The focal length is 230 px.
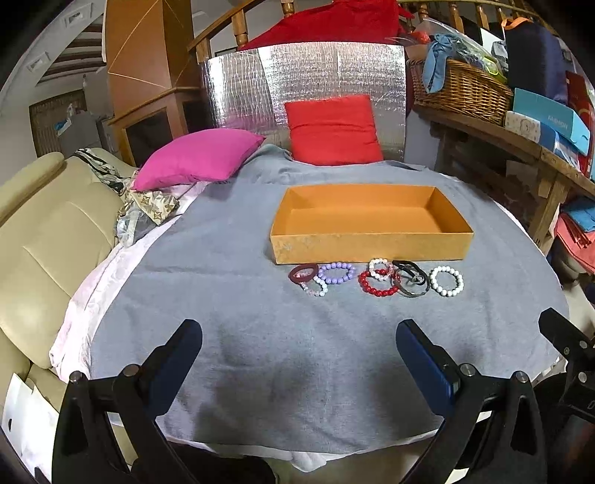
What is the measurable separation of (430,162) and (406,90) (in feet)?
1.48

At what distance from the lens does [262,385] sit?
24.3cm

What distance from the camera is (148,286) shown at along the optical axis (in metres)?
0.39

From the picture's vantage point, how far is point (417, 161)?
108.9 cm

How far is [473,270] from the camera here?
326 millimetres

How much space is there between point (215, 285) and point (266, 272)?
9.3 centimetres

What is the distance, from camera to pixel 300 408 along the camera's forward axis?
218 millimetres

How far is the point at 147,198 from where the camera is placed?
0.64 m

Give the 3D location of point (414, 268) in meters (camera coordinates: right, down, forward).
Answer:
(0.197, 0.022, 0.349)

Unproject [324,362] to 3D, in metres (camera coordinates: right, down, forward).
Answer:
(0.034, 0.130, 0.257)

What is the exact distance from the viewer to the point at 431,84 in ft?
1.72

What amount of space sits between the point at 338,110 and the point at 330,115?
0.05 meters

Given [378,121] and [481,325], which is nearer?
[481,325]

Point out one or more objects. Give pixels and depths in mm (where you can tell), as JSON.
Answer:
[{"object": "purple bead bracelet", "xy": [337, 272]}, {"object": "dark red bracelet", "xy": [303, 273]}, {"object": "red bead bracelet", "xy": [379, 285]}, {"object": "red cushion", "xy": [332, 130], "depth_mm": 884}, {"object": "open orange box", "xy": [367, 246], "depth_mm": 365}, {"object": "black bangle", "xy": [411, 285]}]

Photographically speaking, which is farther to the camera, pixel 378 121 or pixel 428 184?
pixel 378 121

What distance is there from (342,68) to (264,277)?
1045 mm

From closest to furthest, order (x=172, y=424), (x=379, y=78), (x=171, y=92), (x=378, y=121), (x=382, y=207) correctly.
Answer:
1. (x=172, y=424)
2. (x=382, y=207)
3. (x=171, y=92)
4. (x=379, y=78)
5. (x=378, y=121)

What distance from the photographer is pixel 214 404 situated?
0.732ft
